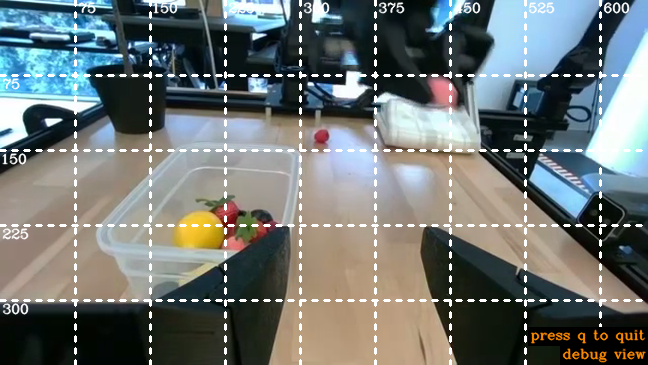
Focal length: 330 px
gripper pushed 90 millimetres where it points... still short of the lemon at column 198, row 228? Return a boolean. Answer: true
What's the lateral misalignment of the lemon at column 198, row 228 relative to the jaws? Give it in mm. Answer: left by 120
